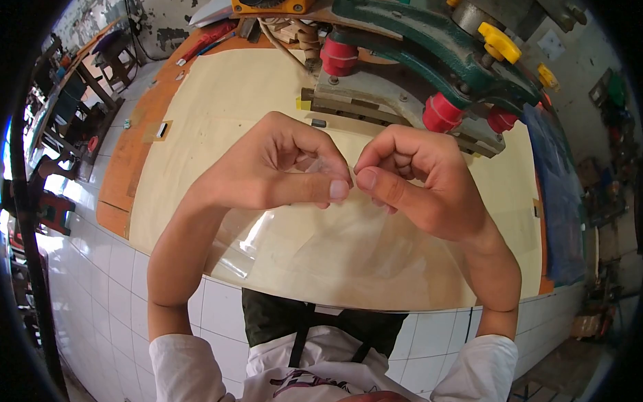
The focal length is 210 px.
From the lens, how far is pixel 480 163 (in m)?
0.345

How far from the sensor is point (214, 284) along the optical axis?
1050 mm

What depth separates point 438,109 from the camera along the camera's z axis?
0.525ft

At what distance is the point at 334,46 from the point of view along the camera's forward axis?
0.165m

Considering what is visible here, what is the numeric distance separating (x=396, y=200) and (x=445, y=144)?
0.173 ft

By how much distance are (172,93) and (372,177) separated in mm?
472

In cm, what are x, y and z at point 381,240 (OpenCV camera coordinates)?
(8.2, 5.4, 28.2)

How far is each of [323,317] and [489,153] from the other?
54.7 centimetres

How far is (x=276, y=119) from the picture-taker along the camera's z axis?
0.143m

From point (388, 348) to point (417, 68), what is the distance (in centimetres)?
62.6

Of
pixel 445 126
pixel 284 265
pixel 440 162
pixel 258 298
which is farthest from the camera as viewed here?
pixel 258 298

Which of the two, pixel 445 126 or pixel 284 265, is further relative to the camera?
pixel 284 265

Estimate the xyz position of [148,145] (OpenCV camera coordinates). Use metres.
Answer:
(-0.345, -0.112, 0.308)

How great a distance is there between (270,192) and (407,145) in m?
0.096

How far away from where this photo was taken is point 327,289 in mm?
266

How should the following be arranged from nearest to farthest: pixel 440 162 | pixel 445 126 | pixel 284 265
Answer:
pixel 440 162
pixel 445 126
pixel 284 265

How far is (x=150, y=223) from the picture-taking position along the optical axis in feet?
0.872

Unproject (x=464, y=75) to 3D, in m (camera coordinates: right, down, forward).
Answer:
(0.109, -0.098, 0.115)

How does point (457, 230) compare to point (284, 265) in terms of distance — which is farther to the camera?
point (284, 265)

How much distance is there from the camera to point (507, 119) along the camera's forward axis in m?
0.176

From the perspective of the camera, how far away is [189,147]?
30.6cm

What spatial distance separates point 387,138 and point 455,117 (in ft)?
0.289

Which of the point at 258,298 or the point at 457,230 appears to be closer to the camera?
the point at 457,230
